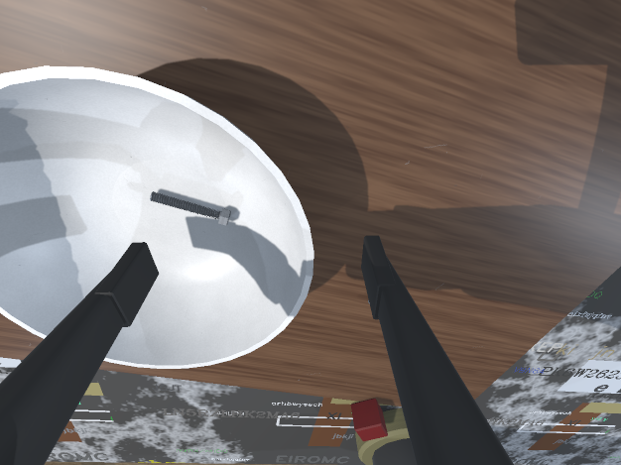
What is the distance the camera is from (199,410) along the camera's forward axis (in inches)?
10.90

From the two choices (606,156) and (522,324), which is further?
(522,324)

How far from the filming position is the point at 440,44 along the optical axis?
127mm

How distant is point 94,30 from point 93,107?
1.25 inches

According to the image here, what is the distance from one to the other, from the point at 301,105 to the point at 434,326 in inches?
7.11

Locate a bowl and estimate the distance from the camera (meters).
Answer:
(97, 203), 0.154 meters

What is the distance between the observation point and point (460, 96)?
0.456ft

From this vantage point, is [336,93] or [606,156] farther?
[606,156]

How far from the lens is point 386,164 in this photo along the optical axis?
15.5 cm

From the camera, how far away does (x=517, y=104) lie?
14.2 centimetres

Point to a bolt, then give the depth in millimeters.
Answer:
(192, 207), 152 millimeters

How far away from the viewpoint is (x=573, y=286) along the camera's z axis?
211 millimetres

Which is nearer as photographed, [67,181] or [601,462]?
[67,181]

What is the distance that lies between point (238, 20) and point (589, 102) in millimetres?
160

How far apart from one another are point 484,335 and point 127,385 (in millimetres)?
283

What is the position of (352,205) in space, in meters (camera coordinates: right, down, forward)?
(0.023, -0.015, 0.167)

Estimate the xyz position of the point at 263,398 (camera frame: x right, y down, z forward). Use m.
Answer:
(-0.041, 0.143, 0.270)

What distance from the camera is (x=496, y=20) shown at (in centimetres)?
12.4

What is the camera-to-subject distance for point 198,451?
12.63 inches

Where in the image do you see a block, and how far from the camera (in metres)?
[368, 419], 0.265 metres
